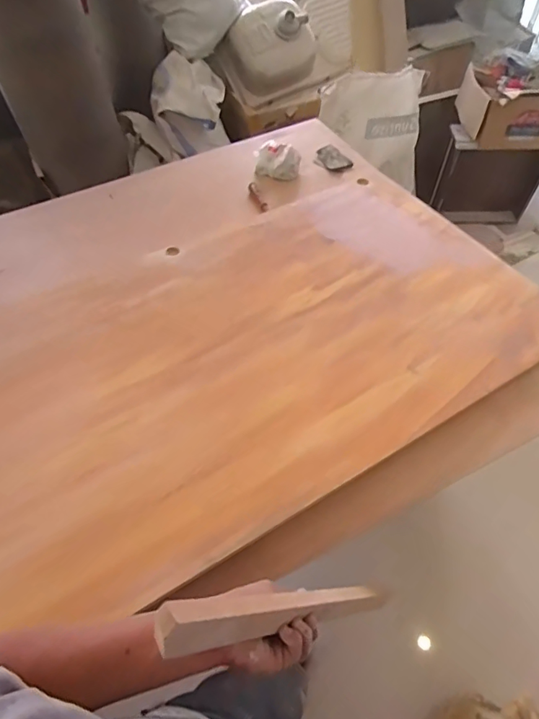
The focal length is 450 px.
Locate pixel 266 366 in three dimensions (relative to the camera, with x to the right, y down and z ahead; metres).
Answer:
(-0.007, 0.014, 0.880)

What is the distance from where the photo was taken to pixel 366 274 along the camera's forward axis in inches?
40.81

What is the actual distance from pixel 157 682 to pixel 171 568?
0.697ft

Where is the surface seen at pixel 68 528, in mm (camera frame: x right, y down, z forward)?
(-310, 260, 688)

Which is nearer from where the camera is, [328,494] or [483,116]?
[328,494]

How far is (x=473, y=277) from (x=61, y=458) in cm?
92.7

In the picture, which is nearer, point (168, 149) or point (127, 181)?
point (127, 181)

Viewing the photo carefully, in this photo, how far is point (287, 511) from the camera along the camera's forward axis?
0.71 metres

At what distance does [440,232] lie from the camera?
1138 millimetres

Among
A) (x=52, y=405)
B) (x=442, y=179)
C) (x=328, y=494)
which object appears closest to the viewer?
(x=328, y=494)

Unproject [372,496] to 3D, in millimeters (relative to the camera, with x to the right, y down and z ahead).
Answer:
(172, 228, 744)

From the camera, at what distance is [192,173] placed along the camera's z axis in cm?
151.1

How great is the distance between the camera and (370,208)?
122.1cm

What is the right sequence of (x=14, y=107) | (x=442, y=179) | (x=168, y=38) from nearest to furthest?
1. (x=14, y=107)
2. (x=168, y=38)
3. (x=442, y=179)

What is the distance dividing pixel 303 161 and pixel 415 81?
0.59 m

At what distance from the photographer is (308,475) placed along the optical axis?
0.74 m

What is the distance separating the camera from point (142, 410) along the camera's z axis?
0.82 m

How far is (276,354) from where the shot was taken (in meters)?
0.90

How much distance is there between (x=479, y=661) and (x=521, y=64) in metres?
2.46

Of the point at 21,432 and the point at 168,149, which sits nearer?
the point at 21,432

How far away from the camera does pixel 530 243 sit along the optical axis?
235.8 cm

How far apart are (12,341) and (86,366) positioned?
20.0cm

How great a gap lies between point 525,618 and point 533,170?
6.622ft
